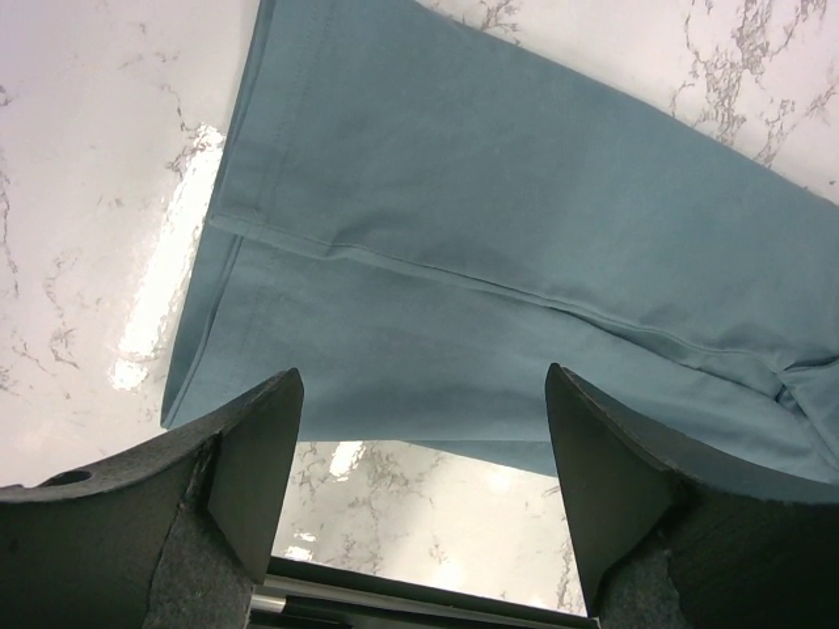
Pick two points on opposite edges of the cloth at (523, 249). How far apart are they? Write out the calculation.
Real span ≈ 24.0 cm
Edge pixels: (499, 459), (546, 61)
Span in the image = sqrt((546 - 499)^2 + (459 - 61)^2) = 401 px
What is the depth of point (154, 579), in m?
0.069
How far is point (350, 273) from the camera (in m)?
0.277
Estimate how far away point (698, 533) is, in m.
0.066
